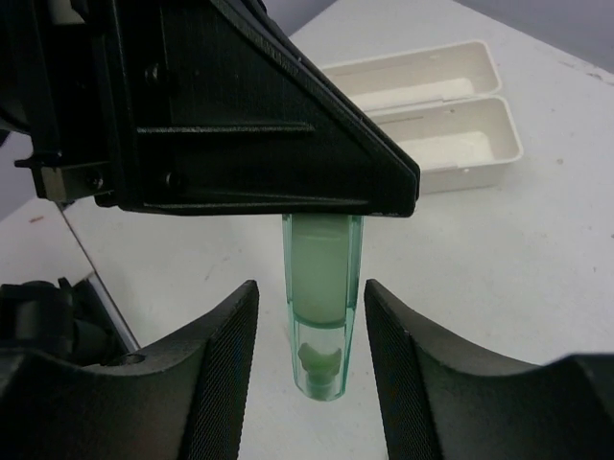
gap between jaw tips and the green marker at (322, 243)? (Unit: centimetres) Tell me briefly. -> The gap between the jaw tips and the green marker at (322, 243) is about 3.4 centimetres.
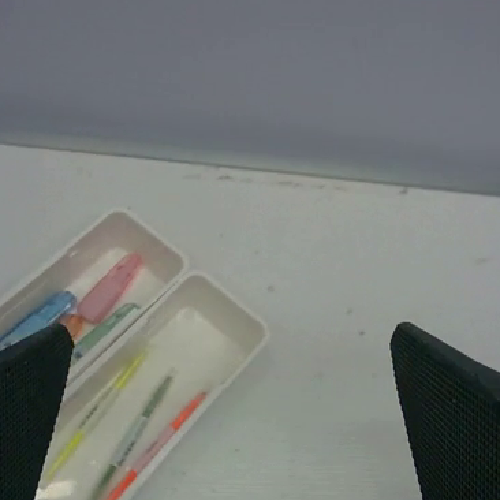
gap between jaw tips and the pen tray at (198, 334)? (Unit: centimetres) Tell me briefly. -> The gap between the jaw tips and the pen tray at (198, 334) is about 39.8 centimetres.
